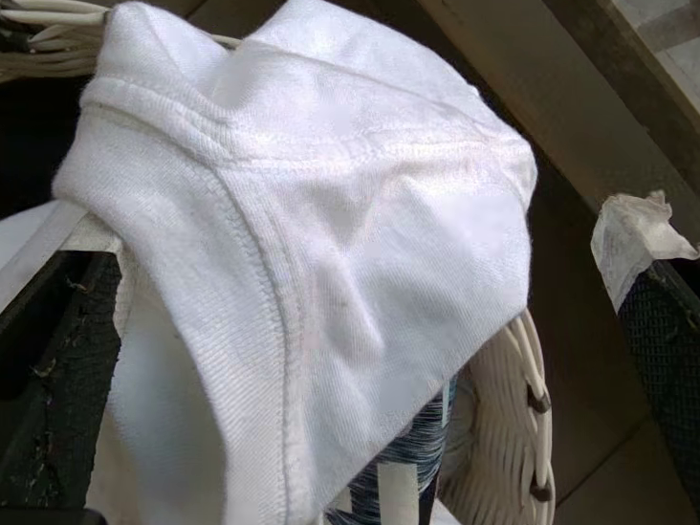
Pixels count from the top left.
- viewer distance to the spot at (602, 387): 63.3 centimetres
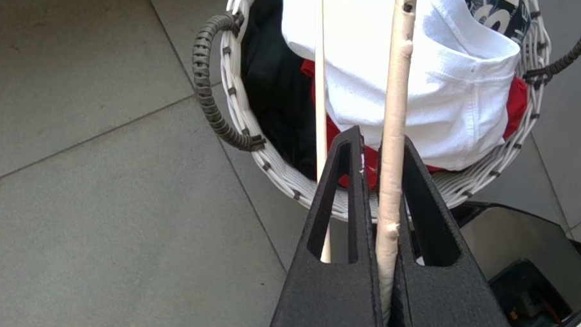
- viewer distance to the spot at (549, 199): 87.1 centimetres
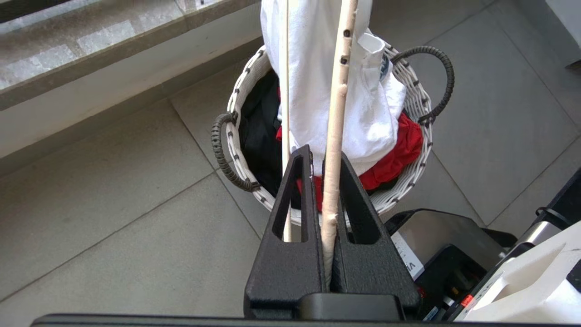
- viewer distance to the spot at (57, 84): 50.5 centimetres
